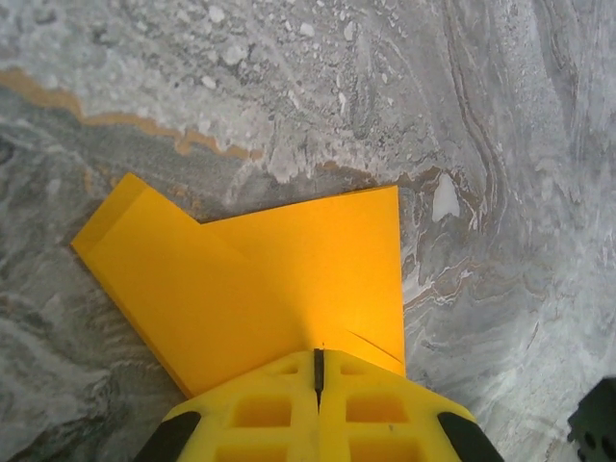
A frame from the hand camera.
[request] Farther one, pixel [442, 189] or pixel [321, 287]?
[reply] pixel [442, 189]
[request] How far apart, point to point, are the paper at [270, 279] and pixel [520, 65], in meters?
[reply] roughly 0.181 m
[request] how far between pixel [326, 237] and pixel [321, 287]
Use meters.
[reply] roughly 0.012 m
